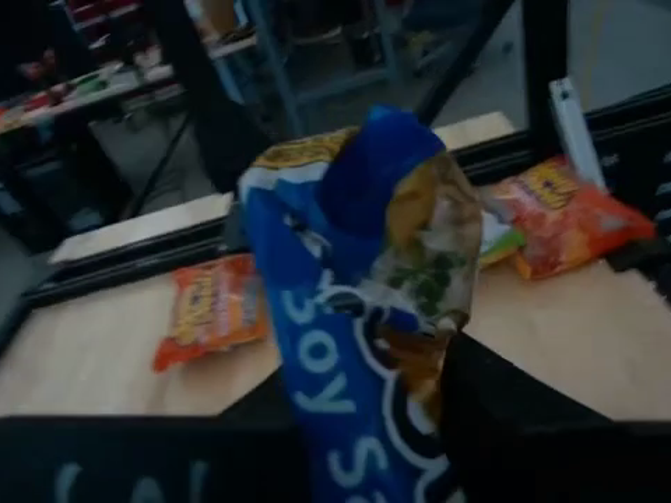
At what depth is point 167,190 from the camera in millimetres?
3343

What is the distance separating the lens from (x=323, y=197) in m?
0.08

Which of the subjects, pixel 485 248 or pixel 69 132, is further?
pixel 69 132

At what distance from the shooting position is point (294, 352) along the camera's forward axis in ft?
0.22

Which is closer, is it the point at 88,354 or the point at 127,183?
the point at 88,354

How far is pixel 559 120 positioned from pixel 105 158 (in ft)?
10.71

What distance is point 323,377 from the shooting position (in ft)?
0.21

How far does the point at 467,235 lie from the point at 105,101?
10.735ft

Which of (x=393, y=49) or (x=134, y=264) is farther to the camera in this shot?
(x=393, y=49)

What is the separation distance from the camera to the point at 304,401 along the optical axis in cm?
6.2

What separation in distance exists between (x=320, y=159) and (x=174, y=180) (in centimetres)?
359.6

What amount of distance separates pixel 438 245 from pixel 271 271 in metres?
0.03

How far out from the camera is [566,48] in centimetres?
48.7

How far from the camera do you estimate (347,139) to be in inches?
3.45

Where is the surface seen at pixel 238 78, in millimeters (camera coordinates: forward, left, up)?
(2938, 625, 1112)

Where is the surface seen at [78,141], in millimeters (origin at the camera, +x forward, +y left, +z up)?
(2983, 1671, 715)

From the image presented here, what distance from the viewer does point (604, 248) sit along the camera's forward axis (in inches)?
16.19
